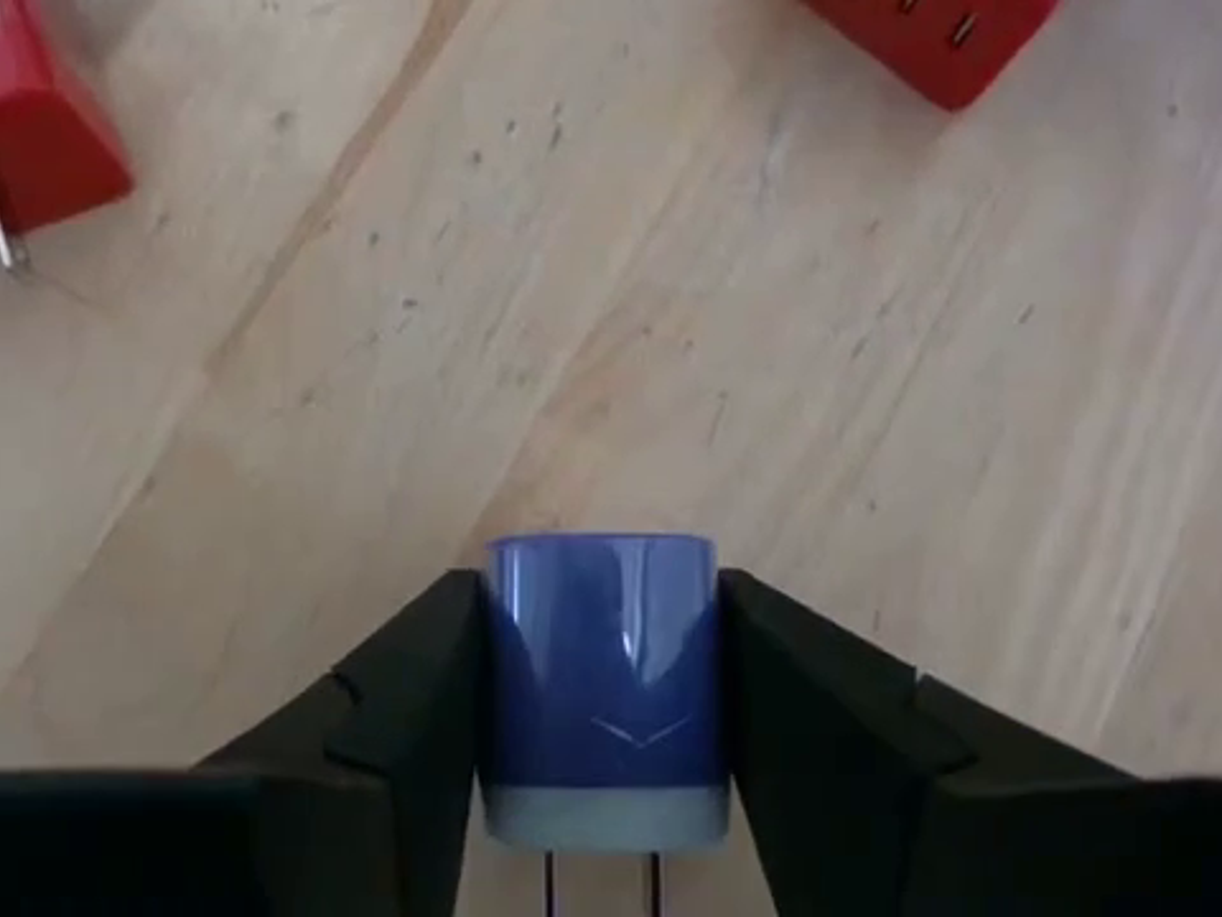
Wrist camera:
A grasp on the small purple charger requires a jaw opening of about 2.5 cm.
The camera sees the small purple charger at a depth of 8.6 cm.
